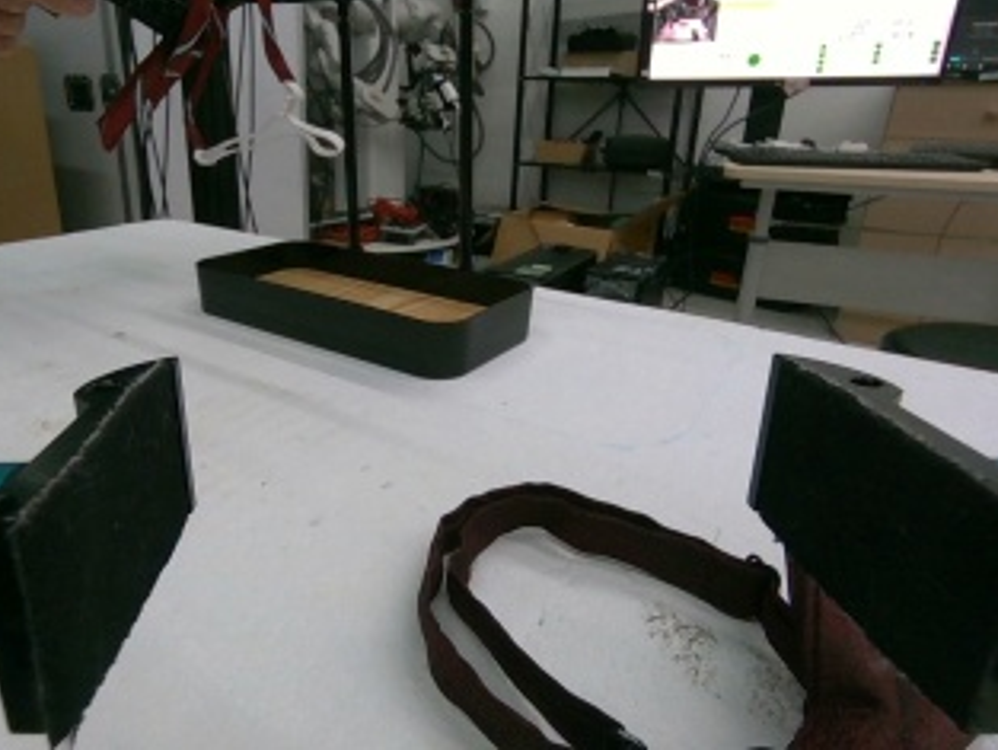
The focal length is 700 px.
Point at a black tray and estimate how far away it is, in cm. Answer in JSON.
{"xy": [435, 349], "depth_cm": 33.6}
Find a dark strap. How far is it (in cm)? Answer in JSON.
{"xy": [597, 528], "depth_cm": 21.0}
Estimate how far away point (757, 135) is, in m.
1.64
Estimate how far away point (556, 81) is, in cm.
289.7
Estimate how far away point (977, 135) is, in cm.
190.4
